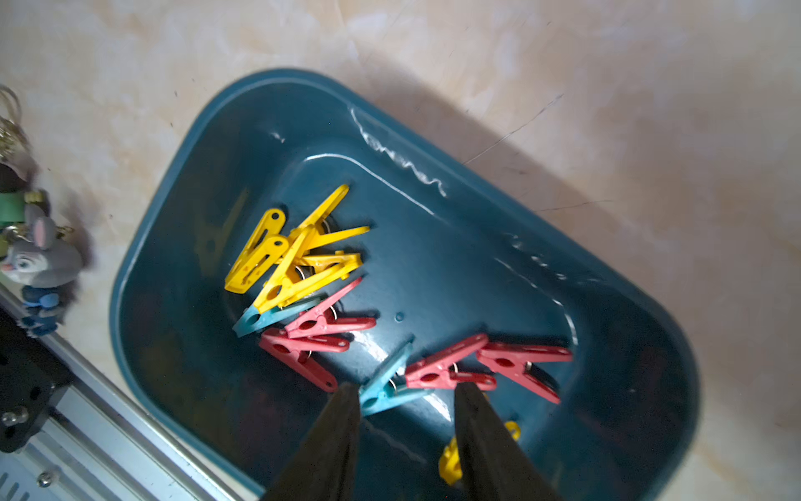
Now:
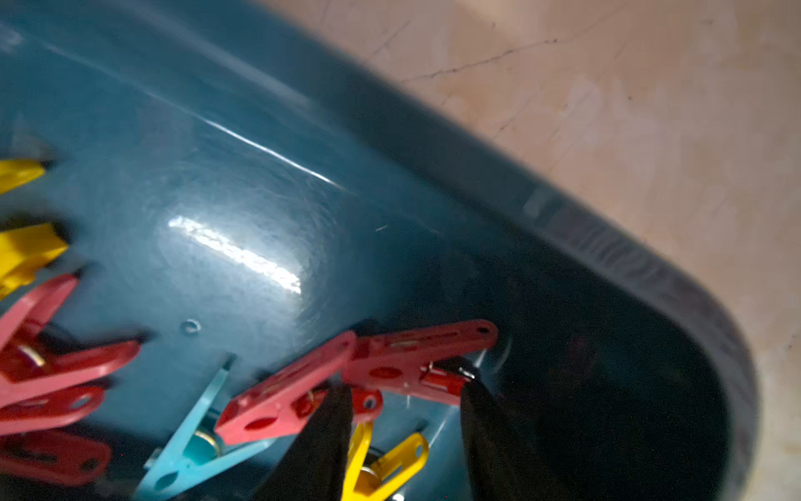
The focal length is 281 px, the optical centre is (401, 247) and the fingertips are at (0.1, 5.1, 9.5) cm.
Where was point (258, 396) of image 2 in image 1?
[428, 361]
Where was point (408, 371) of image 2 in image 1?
[517, 365]
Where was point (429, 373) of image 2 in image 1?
[528, 369]
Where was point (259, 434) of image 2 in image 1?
[428, 384]
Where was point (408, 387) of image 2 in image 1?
[516, 376]
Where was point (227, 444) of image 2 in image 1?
[407, 388]
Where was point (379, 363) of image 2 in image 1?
[500, 355]
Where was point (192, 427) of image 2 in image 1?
[388, 373]
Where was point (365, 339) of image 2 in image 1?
[490, 340]
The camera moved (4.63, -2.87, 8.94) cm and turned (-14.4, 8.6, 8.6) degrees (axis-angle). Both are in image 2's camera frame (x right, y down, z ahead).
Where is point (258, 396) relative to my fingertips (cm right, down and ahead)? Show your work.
Match in image 1: (428, 361)
Lens distortion: small
Without the rotation = (428, 361) rotated by (14.4, -8.6, -8.6) degrees = (396, 283)
Shift in x = 396 - 258 = 138 px
Pixels from centre = 396 - 401 = -5 px
Depth = (focal length · move right - pixels from centre · move ahead) / shift = (281 · 4.63 - (-5) · 8.94) / 138 = (1301.03 - (-44.7)) / 138 = 1345.73 / 138 = 9.8 cm
Right of the camera ≈ -5.0 cm
Down from the camera ≈ 4.8 cm
Offset = (right, down, depth) - fingertips = (-5.0, 4.8, 9.8) - (0.1, 5.1, 9.5) = (-5.1, -0.3, 0.3) cm
Is that point where the fingertips would close? no
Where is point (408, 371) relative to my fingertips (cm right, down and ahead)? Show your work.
Match in image 1: (517, 365)
Lens distortion: small
Without the rotation = (517, 365) rotated by (14.4, -8.6, -8.6) degrees = (474, 272)
Shift in y = 272 - 371 = -99 px
Pixels from centre = 272 - 247 = 25 px
Depth = (focal length · move down - pixels from centre · move ahead) / shift = (281 · (-2.87) - 25 · 8.94) / (-99) = (-806.47 - 223.5) / (-99) = -1029.97 / (-99) = 10.4 cm
Right of the camera ≈ 0.3 cm
Down from the camera ≈ 4.3 cm
Offset = (right, down, depth) - fingertips = (0.3, 4.3, 10.4) - (0.1, 5.1, 9.5) = (0.2, -0.8, 0.9) cm
Is that point where the fingertips would close? maybe
